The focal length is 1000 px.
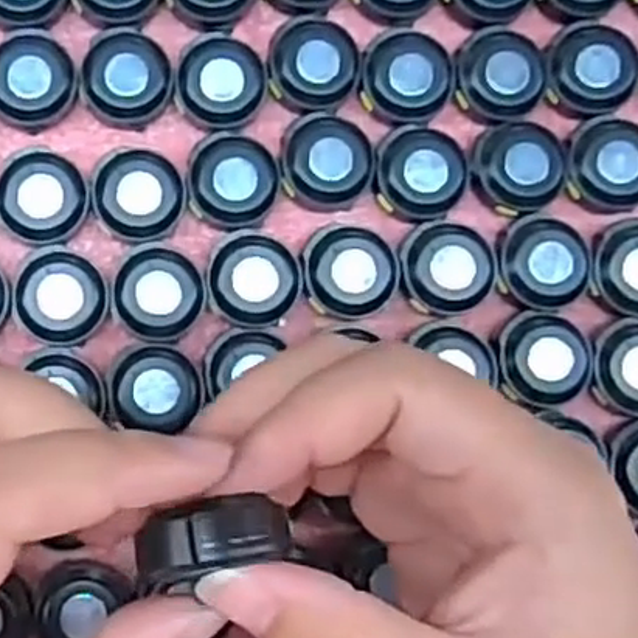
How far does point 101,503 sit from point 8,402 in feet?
0.098

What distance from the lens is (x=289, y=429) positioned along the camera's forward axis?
0.189 metres

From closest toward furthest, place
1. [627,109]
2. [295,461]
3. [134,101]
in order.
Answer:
1. [295,461]
2. [134,101]
3. [627,109]

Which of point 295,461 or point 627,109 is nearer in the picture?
point 295,461

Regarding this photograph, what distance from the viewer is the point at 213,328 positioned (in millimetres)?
317

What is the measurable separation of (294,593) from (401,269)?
153 mm

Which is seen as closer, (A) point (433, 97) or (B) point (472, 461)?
(B) point (472, 461)

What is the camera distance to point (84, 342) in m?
0.306

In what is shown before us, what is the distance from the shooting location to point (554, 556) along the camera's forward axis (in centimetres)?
19.2

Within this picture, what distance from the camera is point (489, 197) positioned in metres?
0.327

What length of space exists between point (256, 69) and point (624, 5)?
0.419 feet

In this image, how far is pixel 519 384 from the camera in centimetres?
32.7

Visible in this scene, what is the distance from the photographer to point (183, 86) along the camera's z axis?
31.4 cm

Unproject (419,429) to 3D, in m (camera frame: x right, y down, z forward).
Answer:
(0.018, 0.020, 0.191)

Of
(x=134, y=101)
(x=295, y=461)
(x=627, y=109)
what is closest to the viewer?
(x=295, y=461)

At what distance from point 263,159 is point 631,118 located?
12.4 centimetres

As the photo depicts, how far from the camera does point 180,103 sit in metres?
0.317

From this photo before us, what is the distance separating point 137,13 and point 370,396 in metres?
0.179

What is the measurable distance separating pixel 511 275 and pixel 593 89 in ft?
0.218

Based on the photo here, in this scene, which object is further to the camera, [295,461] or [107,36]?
[107,36]

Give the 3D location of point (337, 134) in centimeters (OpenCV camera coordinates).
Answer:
(0.5, -5.8, 31.7)

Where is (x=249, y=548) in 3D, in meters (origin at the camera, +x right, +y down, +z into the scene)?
(-0.013, 0.042, 0.184)

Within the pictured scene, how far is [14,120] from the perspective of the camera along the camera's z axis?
309 mm
